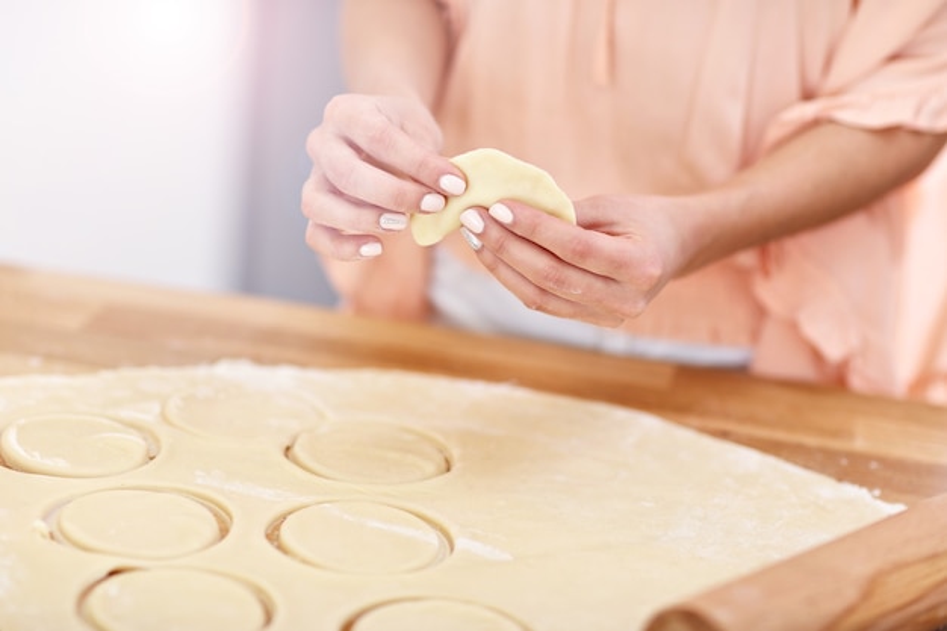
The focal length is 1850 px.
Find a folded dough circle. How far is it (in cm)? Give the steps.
Position in the image: (490, 191)
Edge pixels: (412, 217), (551, 177)
Span in pixels = sqrt((551 - 412)**2 + (217 - 177)**2) = 145 px
True span ~ 7.4 cm
Distance from the camera = focal length * true span / span in pixels = 1850 * 7.4 / 145 = 94.4 cm
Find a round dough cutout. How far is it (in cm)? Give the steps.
Position in the image: (362, 537)
Edge pixels: (279, 531), (450, 547)
Span in pixels = sqrt((450 - 279)**2 + (547 - 531)**2) = 172 px
True span ~ 8.4 cm
Distance from the camera = focal length * true span / span in pixels = 1850 * 8.4 / 172 = 90.3 cm
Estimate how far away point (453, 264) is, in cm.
124.4
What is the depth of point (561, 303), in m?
0.99
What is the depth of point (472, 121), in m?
1.20
